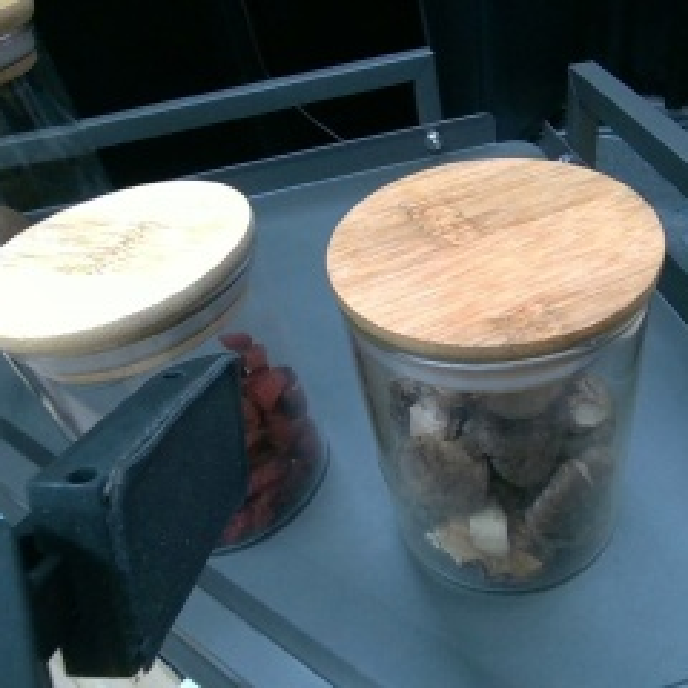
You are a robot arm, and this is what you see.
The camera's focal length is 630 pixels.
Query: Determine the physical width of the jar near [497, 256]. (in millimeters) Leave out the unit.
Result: 57
